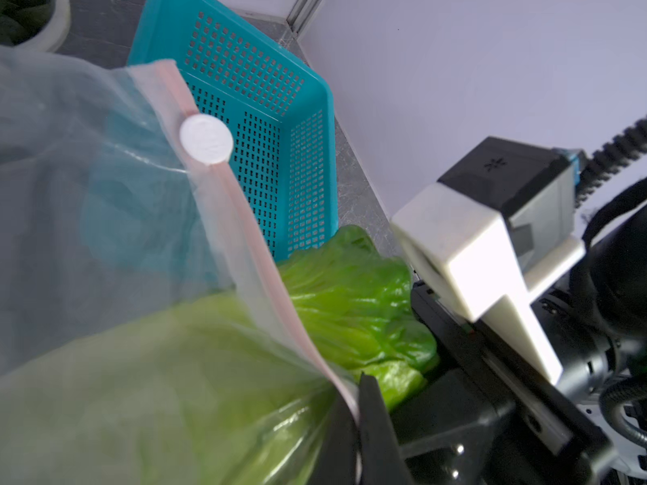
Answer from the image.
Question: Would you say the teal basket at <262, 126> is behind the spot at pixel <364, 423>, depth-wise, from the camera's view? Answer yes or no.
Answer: Yes.

